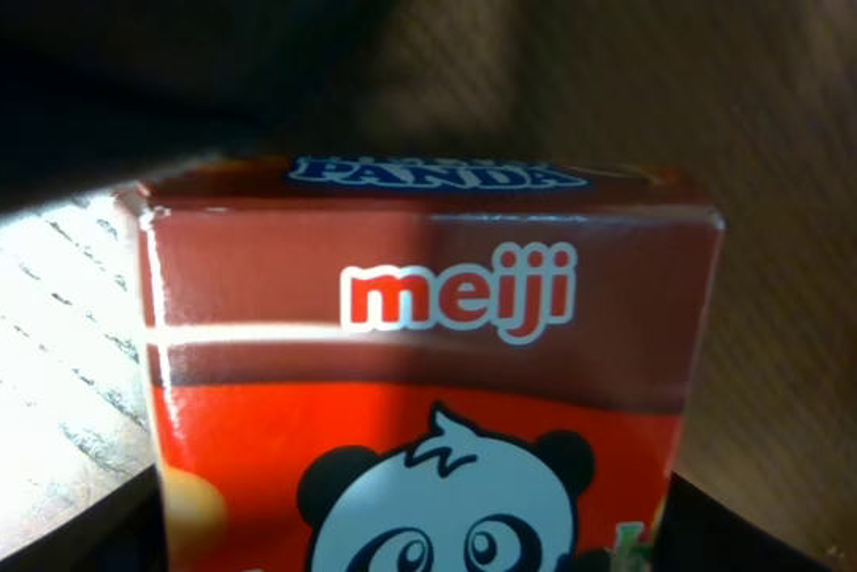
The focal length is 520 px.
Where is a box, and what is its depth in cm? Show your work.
Pixel: (426, 316)
Endpoints: (146, 364), (692, 364)
Size in pixels = 692 − 146 = 546 px
Actual size ≈ 6.4 cm
Distance = focal length × actual size / size in pixels = 520 × 6.4 / 546 = 6.1 cm
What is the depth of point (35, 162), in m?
0.080
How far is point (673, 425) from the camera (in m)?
0.064
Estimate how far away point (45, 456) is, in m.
0.092
